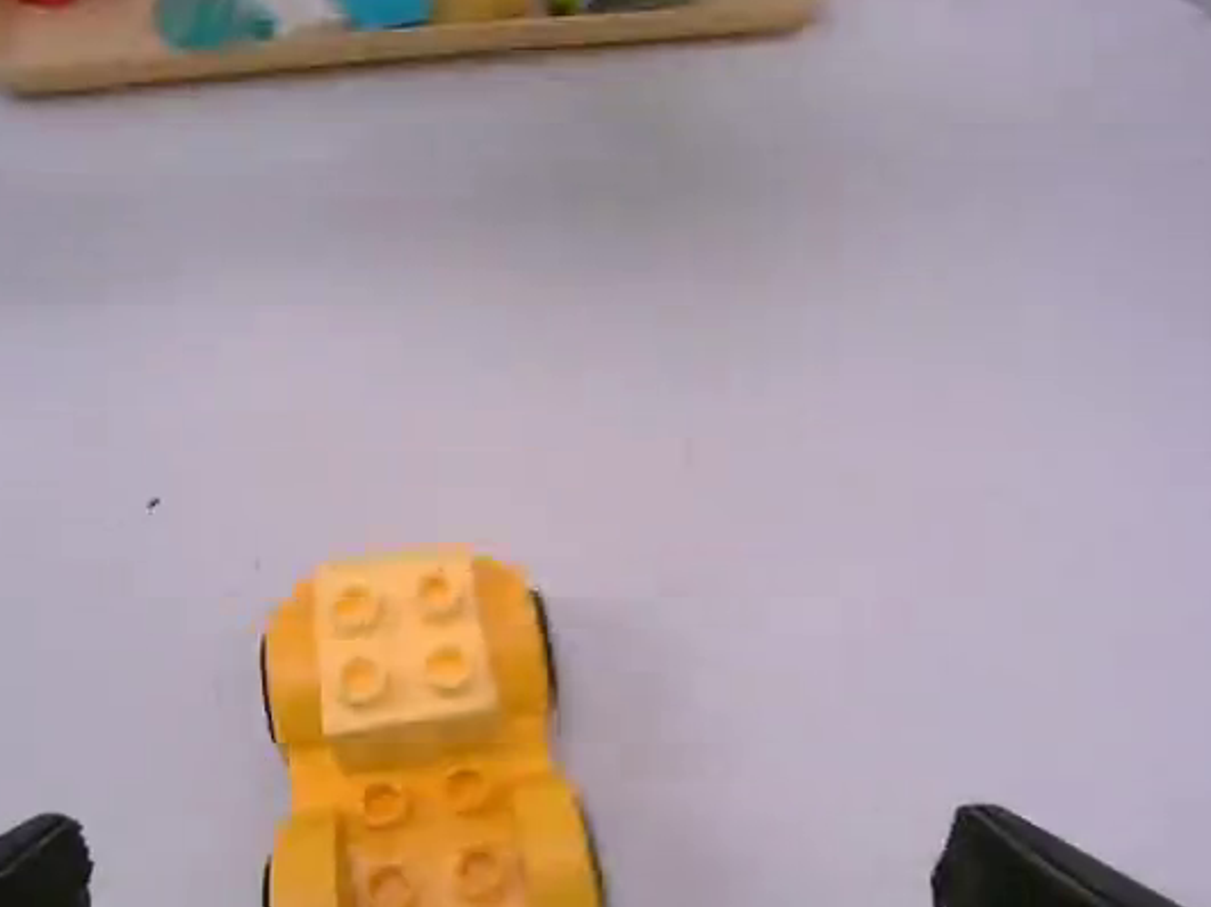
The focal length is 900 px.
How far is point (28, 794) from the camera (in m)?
0.20
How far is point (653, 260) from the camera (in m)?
0.30
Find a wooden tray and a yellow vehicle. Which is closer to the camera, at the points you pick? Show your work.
Wooden tray: at (354, 53), depth ≈ 37.4 cm
Yellow vehicle: at (432, 869), depth ≈ 16.3 cm
Comparison: 16.3 < 37.4
Answer: yellow vehicle
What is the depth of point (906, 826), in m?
0.19
